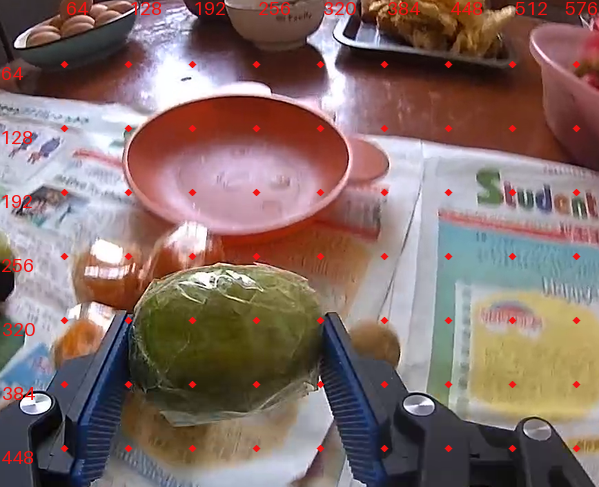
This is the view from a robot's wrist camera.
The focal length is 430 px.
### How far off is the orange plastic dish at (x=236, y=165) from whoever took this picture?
28.2 centimeters.

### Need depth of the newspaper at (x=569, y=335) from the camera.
18.6 centimeters.

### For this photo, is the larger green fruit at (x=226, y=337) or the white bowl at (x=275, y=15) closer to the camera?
The larger green fruit.

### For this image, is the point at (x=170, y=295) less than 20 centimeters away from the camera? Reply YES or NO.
YES.

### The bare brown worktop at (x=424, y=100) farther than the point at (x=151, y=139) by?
6.9 centimeters.

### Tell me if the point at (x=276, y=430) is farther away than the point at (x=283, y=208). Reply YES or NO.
NO.

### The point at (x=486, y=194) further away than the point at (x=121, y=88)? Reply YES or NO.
NO.

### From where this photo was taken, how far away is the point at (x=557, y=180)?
25.2 centimeters.

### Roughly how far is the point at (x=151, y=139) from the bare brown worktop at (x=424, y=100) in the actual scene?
23.4 centimeters.

